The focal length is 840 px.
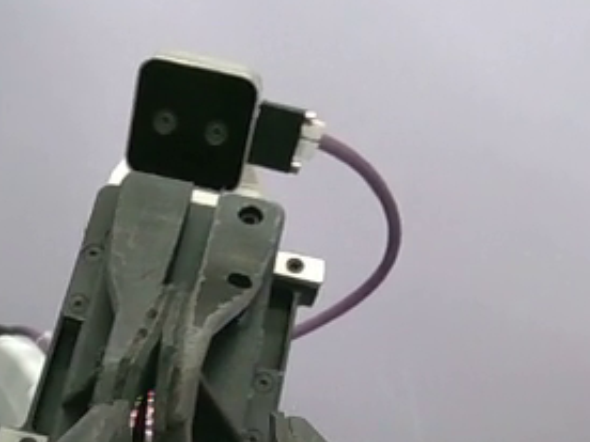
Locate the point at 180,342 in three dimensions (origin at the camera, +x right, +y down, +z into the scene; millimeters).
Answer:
(-25, 26, 178)

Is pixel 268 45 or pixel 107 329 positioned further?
pixel 268 45

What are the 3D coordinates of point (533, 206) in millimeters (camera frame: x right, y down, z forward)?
(219, -11, 808)

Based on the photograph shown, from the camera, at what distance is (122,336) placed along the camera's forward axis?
7.00 inches

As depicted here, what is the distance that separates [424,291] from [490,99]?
0.182m

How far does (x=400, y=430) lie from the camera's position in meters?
0.794

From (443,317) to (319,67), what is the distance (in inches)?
10.05

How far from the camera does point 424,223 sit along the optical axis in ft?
2.574

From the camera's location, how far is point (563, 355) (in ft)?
2.711

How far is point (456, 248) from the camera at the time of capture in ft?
2.605

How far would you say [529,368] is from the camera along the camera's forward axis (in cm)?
81.9

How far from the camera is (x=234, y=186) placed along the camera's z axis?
0.962 feet

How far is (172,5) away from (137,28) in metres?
0.035

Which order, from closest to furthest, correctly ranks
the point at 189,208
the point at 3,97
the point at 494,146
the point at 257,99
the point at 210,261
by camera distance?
the point at 210,261
the point at 189,208
the point at 257,99
the point at 3,97
the point at 494,146

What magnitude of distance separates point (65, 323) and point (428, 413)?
1.983ft

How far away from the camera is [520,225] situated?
0.807 meters

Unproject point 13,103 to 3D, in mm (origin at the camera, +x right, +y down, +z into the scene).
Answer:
(-233, -97, 691)

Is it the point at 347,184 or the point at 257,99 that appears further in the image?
the point at 347,184

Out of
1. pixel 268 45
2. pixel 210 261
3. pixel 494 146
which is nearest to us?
pixel 210 261

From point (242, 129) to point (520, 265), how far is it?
1.889 feet

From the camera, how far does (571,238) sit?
819 millimetres

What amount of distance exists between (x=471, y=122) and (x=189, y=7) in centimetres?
27.1

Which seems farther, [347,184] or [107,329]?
[347,184]
